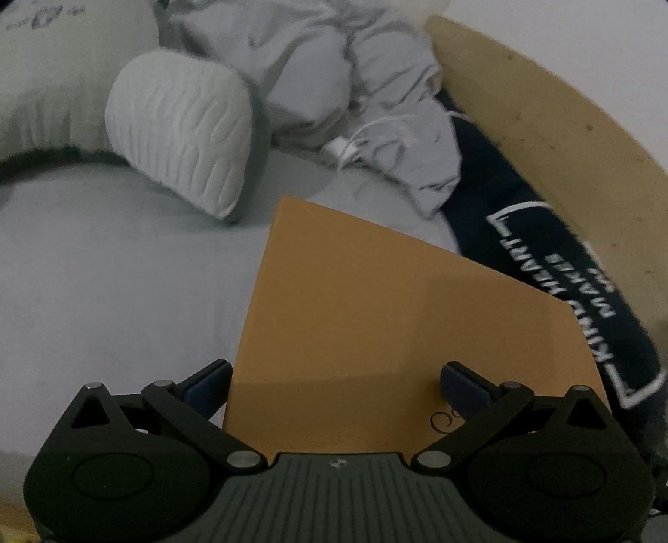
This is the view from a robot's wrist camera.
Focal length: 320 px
From the viewpoint of this photo, the spot at (595, 320) is 34.4 cm away.
Measured in 3D, the distance from the spot at (416, 402) to the spot at (329, 196) is 42.6 cm.
From the lens, the spot at (167, 389) is about 8.8 cm away.
In the depth comparison of the spot at (229, 115) and the spot at (459, 207), the closer one is the spot at (229, 115).
Comparing how far the spot at (329, 196) and the spot at (72, 326) are from the camera, the farther is the spot at (329, 196).
